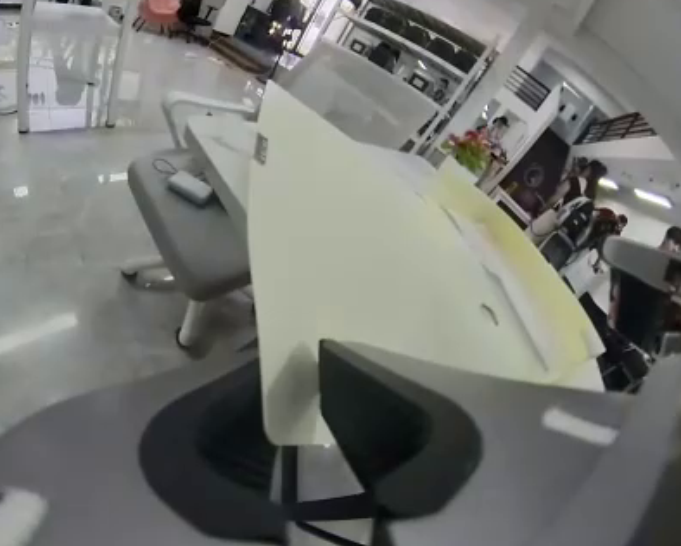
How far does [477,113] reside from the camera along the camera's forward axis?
2.54 metres

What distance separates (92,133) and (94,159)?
10.55 inches

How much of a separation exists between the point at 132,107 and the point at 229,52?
323.3cm

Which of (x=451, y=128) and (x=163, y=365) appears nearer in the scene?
(x=163, y=365)

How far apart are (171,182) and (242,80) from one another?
3508mm

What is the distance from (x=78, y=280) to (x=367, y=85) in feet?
3.77

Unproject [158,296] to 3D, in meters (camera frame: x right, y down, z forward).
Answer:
(-0.656, 0.112, 0.813)

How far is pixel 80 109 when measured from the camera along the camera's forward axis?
908mm

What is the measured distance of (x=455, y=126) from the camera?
2658 millimetres

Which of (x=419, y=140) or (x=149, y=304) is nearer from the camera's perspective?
(x=149, y=304)

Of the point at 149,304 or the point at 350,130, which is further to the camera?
the point at 149,304

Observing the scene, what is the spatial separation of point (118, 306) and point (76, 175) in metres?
0.74

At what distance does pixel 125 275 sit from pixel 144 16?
14.911 feet

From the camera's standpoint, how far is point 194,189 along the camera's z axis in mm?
512

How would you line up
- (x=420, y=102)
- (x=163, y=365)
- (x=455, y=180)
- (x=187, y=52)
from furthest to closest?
(x=187, y=52), (x=163, y=365), (x=420, y=102), (x=455, y=180)

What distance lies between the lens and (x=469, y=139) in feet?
1.69

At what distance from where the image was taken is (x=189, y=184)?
20.12 inches

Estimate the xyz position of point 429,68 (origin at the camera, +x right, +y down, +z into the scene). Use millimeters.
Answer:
(1165, -2342, 2443)

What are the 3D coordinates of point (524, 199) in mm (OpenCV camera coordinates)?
(1892, -654, 2345)

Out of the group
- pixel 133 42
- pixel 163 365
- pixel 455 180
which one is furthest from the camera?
pixel 133 42

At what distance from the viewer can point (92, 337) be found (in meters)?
0.61

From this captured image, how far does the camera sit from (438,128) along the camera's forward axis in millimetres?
2803

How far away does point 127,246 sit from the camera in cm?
81.5
